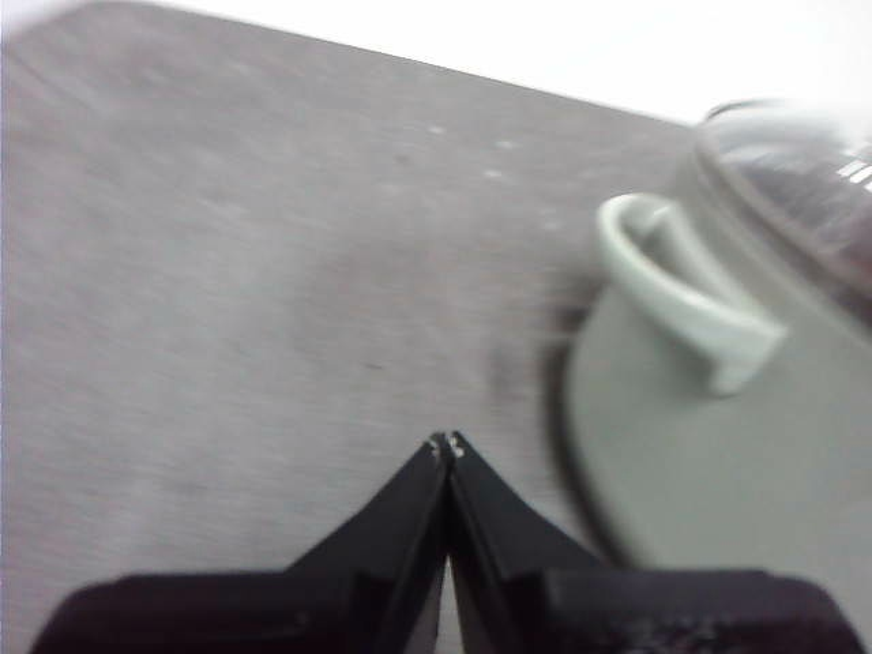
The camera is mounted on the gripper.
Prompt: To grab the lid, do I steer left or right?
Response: Right

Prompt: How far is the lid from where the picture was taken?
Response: 292 millimetres

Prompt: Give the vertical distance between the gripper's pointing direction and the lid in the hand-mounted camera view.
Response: 42 millimetres up

